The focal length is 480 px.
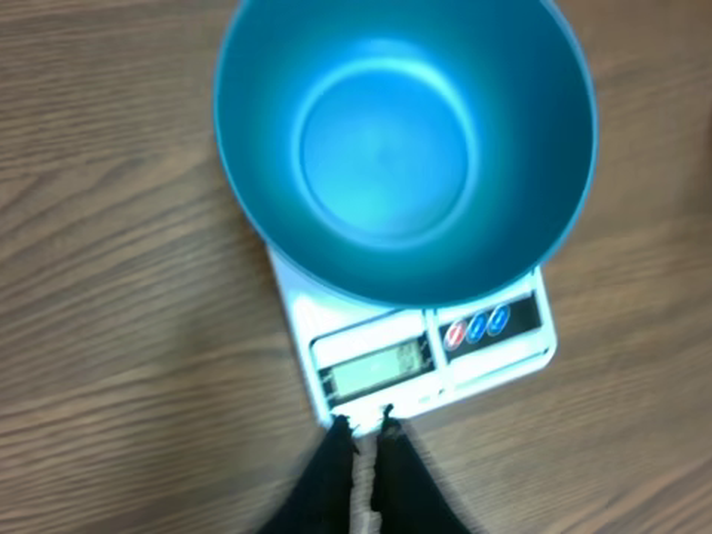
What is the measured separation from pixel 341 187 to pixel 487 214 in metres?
0.080

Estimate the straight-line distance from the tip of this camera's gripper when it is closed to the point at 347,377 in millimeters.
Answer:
179

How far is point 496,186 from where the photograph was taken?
261mm

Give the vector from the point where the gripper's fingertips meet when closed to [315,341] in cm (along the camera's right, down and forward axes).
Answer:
(-2.5, 0.7, 17.2)

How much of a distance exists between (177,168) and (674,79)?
353 mm

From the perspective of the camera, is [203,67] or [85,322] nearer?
[85,322]

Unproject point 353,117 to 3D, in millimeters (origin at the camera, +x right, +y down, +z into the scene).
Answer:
(-1, -81, 262)

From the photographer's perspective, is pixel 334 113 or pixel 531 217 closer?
pixel 531 217

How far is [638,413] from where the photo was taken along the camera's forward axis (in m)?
0.318

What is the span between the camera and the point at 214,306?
281mm

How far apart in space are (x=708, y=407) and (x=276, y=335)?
30.3 centimetres

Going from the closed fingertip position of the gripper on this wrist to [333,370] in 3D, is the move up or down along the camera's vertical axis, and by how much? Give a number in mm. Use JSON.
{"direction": "down", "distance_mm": 24}

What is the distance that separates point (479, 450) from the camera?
29.9 centimetres

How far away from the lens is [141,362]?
0.894 feet

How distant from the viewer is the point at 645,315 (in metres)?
0.325

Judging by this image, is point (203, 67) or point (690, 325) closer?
point (203, 67)

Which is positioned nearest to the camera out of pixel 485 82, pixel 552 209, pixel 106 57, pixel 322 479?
pixel 322 479

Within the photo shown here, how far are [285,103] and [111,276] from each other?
13.7 cm

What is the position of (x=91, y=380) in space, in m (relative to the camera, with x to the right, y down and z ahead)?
(-0.145, 0.062, 0.268)

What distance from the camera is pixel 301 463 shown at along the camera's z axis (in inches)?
11.09

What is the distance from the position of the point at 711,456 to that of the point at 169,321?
37.1 cm

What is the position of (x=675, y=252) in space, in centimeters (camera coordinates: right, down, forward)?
(22.7, -1.0, 33.3)

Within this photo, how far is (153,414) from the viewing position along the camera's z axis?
271 millimetres

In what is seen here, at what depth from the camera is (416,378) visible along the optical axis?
0.917 ft

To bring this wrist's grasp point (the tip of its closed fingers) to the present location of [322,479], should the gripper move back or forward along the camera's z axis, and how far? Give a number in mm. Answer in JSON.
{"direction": "back", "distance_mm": 29}

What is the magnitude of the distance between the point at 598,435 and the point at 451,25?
0.269 metres

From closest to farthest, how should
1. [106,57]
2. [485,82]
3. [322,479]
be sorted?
[322,479] → [485,82] → [106,57]
